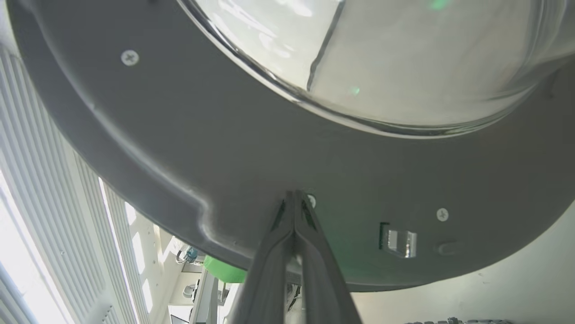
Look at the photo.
Is the spot at pixel (528, 272) more distant from the camera than 20 centimeters? True or false? Answer: True.
